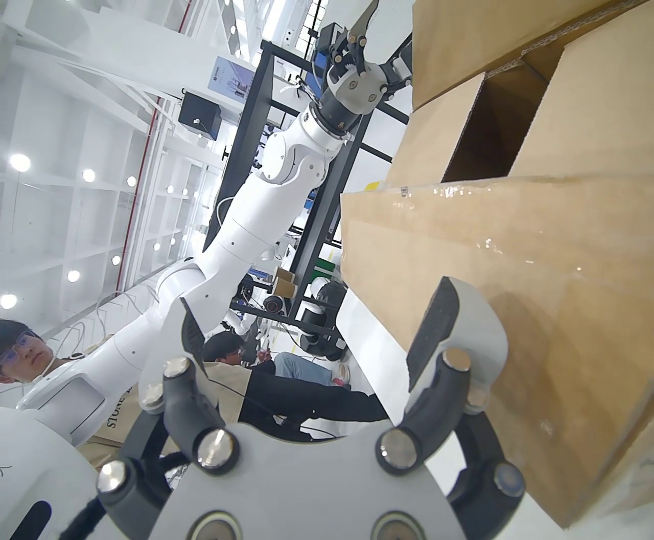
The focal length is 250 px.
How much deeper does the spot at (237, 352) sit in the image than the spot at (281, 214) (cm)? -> Along the viewing axis, the spot at (237, 352) lies beyond the spot at (281, 214) by 112 cm.
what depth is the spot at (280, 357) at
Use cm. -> The range from the camera to the spot at (280, 357) is 143 cm.
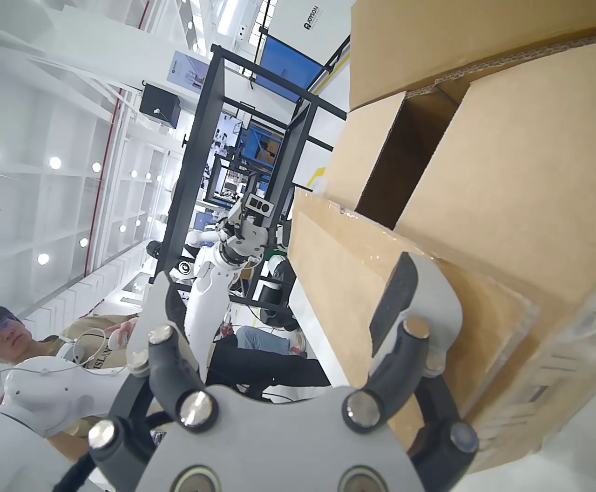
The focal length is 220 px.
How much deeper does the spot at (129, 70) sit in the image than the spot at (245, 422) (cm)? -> Along the viewing axis, the spot at (129, 70) lies beyond the spot at (245, 422) by 261 cm.
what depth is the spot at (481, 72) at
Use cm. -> The range from the camera to the spot at (481, 72) is 13 cm.
